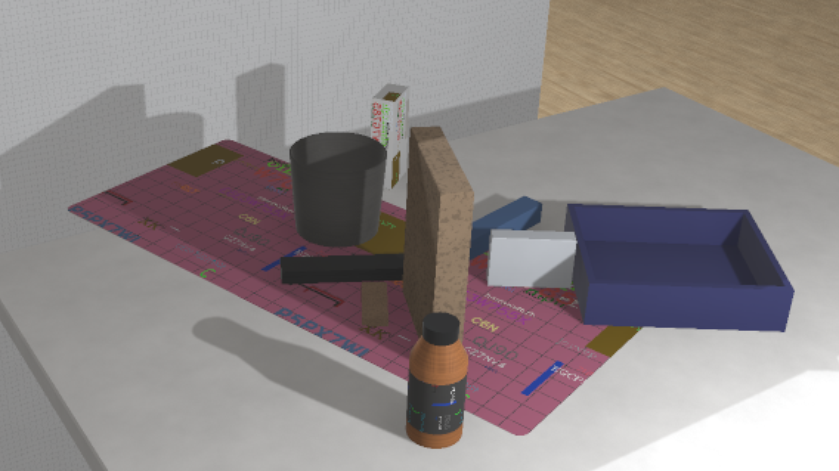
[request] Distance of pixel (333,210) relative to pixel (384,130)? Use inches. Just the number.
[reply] 6.3
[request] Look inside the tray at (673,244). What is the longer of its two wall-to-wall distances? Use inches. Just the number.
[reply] 7.3
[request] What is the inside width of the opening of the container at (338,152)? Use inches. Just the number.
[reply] 4.1
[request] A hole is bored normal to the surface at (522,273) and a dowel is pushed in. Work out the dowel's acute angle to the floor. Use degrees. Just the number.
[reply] 0
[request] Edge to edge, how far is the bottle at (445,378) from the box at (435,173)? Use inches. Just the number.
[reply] 2.4
